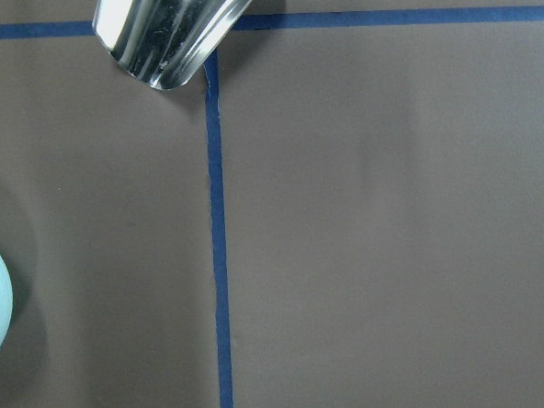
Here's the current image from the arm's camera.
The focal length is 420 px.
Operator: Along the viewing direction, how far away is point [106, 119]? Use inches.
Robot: About 11.9 inches
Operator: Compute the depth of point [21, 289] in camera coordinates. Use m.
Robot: About 0.316 metres
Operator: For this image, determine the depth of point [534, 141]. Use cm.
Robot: About 30.4 centimetres
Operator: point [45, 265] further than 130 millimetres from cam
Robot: Yes
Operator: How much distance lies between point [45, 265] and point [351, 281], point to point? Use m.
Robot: About 0.225 metres
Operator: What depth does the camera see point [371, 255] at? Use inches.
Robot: About 12.3 inches
